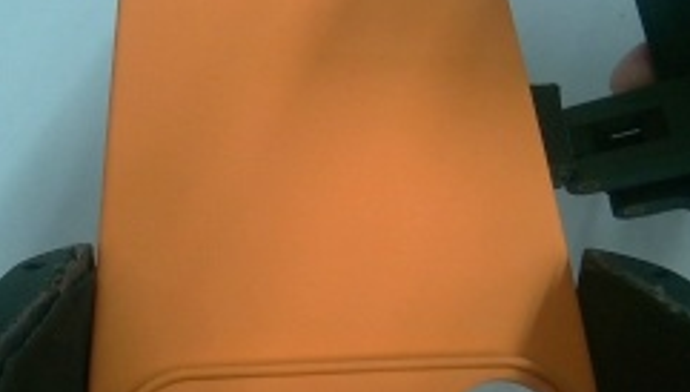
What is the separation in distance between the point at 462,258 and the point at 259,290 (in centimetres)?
2.9

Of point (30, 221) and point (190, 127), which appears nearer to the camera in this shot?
point (190, 127)

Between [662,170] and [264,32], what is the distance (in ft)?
0.297

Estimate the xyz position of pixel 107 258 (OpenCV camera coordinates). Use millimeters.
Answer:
(-33, 9, 84)

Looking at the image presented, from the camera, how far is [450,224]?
91 mm

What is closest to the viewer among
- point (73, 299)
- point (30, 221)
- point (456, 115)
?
point (73, 299)

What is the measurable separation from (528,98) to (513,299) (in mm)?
33

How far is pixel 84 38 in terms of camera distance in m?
0.233

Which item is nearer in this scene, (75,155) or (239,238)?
(239,238)

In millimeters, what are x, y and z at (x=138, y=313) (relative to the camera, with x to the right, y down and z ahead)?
(-28, 16, 81)

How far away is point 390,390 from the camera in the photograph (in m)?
0.080

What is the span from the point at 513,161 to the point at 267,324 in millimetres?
44

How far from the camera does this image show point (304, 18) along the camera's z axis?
0.104 m

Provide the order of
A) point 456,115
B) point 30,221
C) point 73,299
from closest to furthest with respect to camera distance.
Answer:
point 73,299 → point 456,115 → point 30,221

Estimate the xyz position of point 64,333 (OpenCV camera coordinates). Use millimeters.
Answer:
(-35, 17, 73)

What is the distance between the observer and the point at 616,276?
84mm

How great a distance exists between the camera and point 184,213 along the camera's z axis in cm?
8.8

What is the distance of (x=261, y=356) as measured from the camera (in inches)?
3.15

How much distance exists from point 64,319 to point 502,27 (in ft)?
0.266

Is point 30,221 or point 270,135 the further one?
point 30,221

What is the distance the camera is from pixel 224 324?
8.1 cm

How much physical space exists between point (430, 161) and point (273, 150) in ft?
0.077

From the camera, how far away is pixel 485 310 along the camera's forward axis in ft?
0.284
